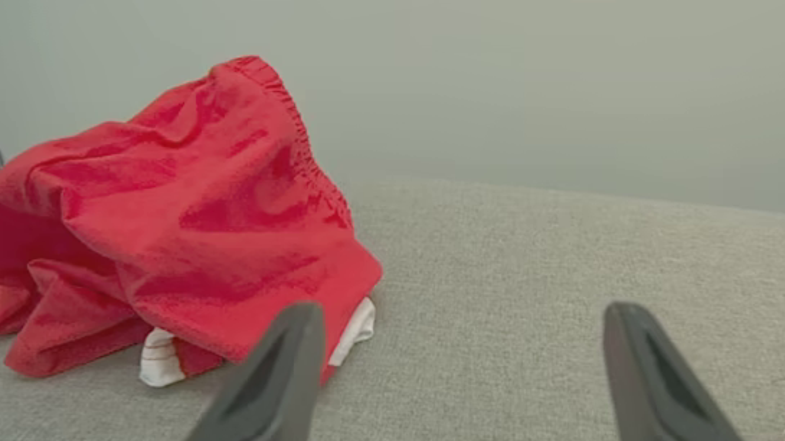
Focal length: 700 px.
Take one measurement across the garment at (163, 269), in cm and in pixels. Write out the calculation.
True span ≈ 16.1 cm
Endpoints: (16, 335), (339, 192)
Span in pixels = √((339 - 16)² + (335 - 192)²) = 353 px
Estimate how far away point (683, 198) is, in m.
0.794
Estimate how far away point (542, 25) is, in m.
0.715
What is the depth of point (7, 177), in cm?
27.6
